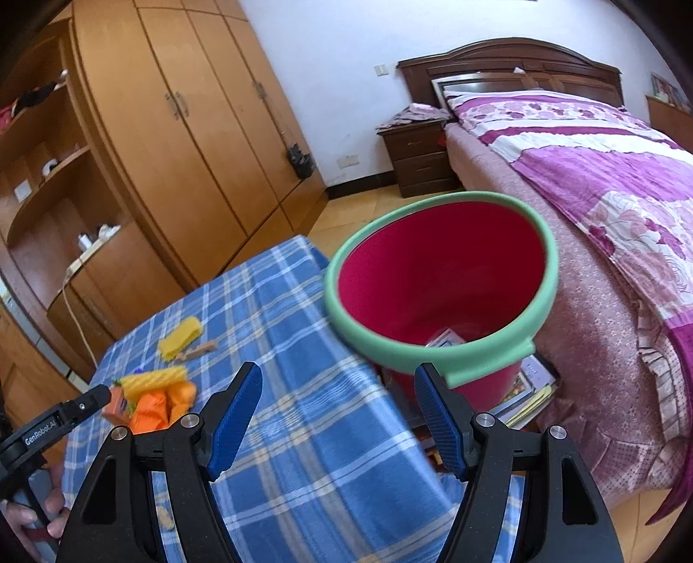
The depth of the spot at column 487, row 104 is 114cm.
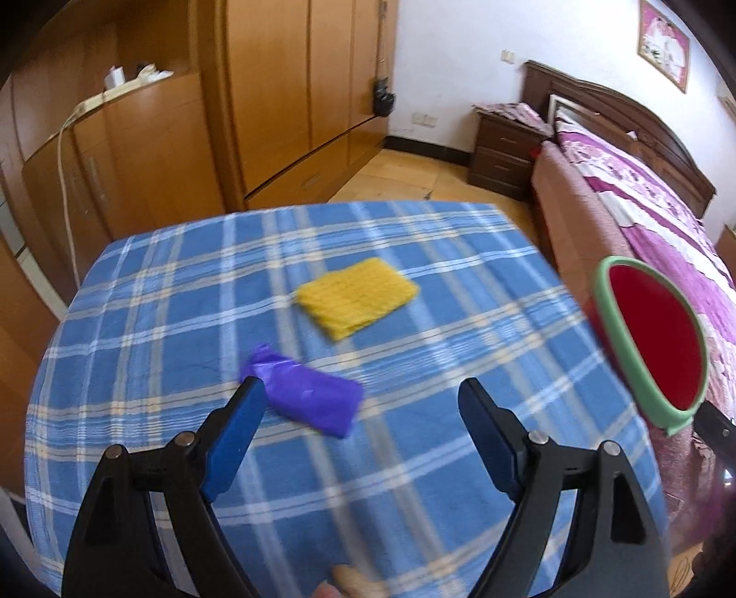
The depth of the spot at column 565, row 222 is 91cm.
